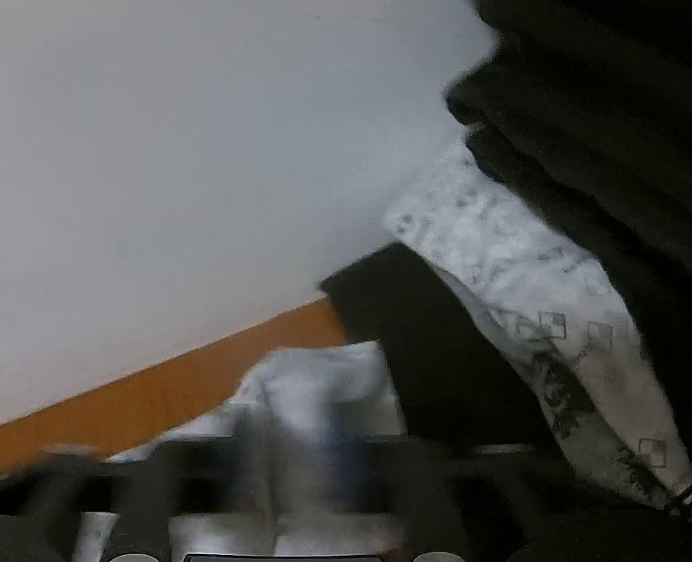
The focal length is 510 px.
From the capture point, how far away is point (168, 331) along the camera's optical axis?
0.283 meters

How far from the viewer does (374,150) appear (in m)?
0.291

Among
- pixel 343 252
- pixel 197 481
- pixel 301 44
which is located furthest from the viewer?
pixel 343 252

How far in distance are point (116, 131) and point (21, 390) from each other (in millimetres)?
165

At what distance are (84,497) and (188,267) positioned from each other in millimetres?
215

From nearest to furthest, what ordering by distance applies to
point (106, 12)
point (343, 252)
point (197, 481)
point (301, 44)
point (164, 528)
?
point (164, 528), point (197, 481), point (106, 12), point (301, 44), point (343, 252)

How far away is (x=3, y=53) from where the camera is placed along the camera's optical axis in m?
0.200

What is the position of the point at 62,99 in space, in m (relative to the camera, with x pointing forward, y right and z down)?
(0.221, -0.140, -0.093)

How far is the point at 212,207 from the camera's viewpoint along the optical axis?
0.269 m

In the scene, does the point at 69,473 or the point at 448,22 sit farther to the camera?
the point at 448,22

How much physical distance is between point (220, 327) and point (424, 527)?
24.2 cm

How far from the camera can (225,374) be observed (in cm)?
27.6

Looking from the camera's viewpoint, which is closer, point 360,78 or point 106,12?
point 106,12

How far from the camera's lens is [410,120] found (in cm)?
29.3

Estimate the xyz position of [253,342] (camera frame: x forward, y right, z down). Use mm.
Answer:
(292, -52, 35)

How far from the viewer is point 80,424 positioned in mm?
261

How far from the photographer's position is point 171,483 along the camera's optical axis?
7.7 centimetres

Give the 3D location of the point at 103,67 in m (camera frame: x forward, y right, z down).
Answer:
(0.223, -0.119, -0.108)

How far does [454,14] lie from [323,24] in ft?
0.273

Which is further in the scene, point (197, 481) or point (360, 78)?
point (360, 78)

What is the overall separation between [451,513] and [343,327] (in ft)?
0.702

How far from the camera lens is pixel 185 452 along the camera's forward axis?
9.0 cm

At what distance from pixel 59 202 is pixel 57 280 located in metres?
0.044
